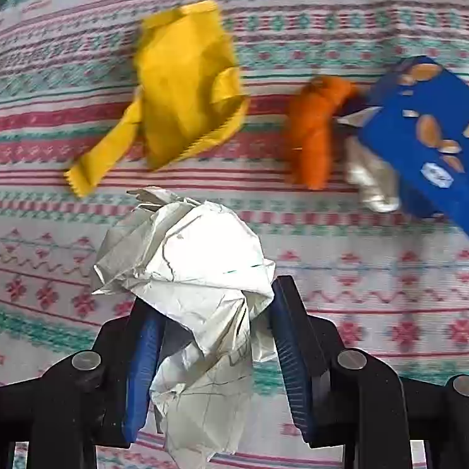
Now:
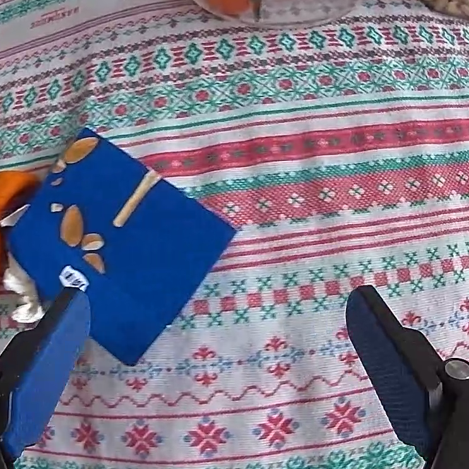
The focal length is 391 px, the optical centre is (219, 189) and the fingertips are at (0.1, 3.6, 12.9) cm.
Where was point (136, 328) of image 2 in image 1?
out of view
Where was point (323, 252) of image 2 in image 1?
out of view
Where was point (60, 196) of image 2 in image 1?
[412, 105]
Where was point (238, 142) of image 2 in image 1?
out of view
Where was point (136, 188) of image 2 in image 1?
out of view
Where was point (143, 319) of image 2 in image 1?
out of view
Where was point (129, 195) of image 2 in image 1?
out of view
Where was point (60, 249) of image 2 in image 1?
[417, 148]
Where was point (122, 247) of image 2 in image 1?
out of view
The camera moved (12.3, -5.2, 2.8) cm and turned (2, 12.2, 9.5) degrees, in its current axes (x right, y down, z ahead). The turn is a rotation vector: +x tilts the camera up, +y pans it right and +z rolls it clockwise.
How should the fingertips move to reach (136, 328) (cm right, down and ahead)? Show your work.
In image 1: out of view, so can't triangulate
Estimated depth ≈ 14.2 cm
Right of the camera ≈ -3.2 cm
Down from the camera ≈ 5.4 cm
From the fingertips = (right, down, depth) - fingertips = (-3.2, 5.4, 14.2) - (0.1, 3.6, 12.9) = (-3.3, 1.8, 1.3) cm
Would closing now pinch that exact spot? no
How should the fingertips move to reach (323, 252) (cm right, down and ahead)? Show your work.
In image 1: out of view, so can't triangulate
Estimated depth ≈ 16.4 cm
Right of the camera = (x - centre x) × depth / focal length = (323 - 219) × 16.4 / 391 = 4.4 cm
Down from the camera = (y - centre y) × depth / focal length = (252 - 189) × 16.4 / 391 = 2.6 cm
From the fingertips = (right, down, depth) - fingertips = (4.4, 2.6, 16.4) - (0.1, 3.6, 12.9) = (4.3, -1.0, 3.5) cm
Would closing now pinch that exact spot? no
